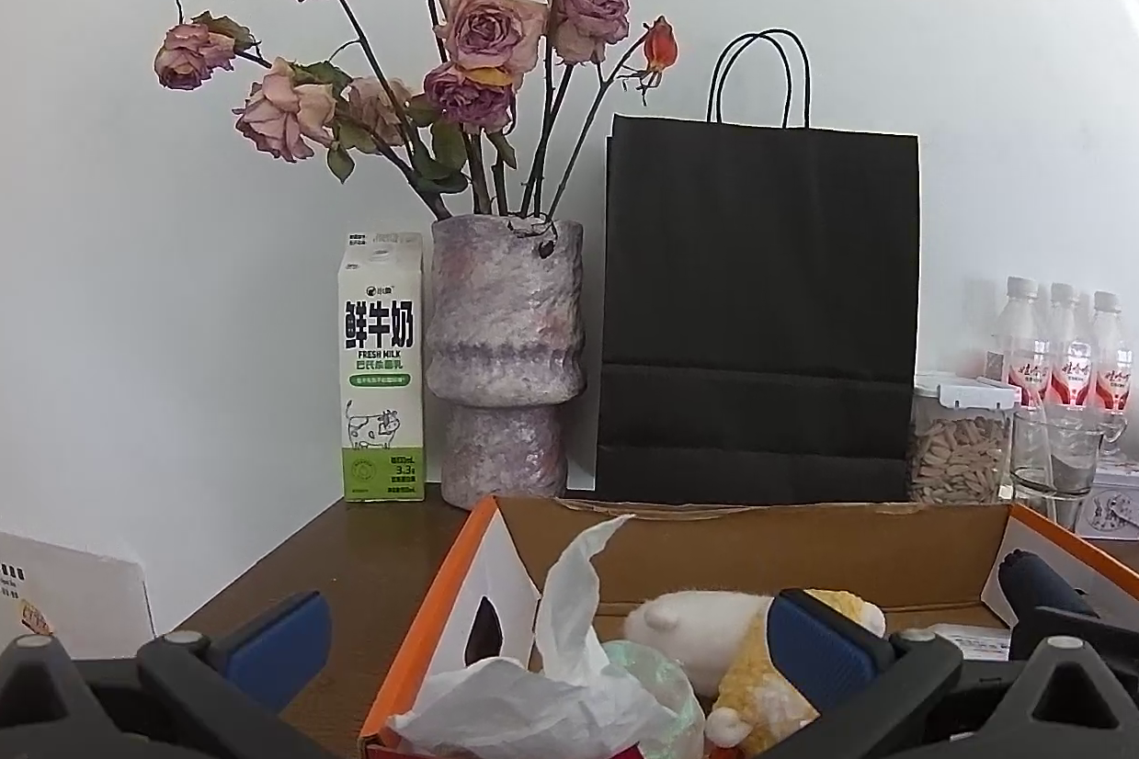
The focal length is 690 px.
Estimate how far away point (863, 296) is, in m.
0.50
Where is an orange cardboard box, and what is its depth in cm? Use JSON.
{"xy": [926, 563], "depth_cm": 37.5}
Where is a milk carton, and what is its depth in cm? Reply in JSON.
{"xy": [380, 410], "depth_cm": 58.3}
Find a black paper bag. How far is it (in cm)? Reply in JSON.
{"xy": [763, 256], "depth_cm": 51.3}
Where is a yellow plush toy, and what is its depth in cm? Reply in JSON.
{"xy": [757, 708], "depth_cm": 21.8}
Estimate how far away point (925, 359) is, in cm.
60.9
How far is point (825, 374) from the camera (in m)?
0.52
